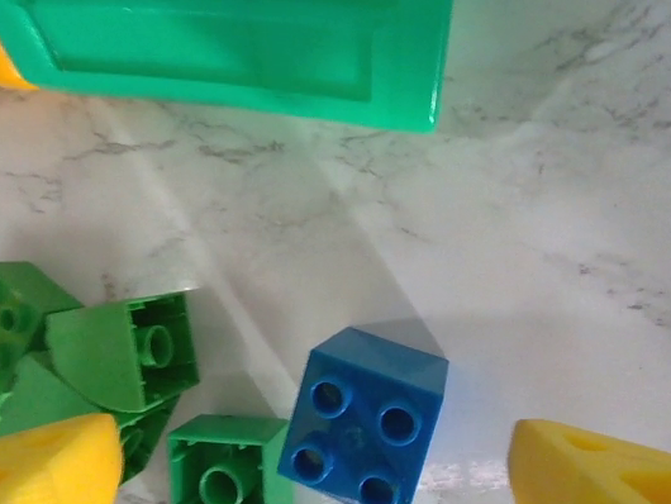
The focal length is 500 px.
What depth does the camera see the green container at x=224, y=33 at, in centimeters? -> 11.5cm
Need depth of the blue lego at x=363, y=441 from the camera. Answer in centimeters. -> 11.2cm
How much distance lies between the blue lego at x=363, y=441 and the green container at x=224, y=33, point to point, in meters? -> 0.099m
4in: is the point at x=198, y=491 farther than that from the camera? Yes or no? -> yes
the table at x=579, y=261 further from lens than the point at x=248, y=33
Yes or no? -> yes
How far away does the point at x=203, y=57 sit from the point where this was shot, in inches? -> 4.8in
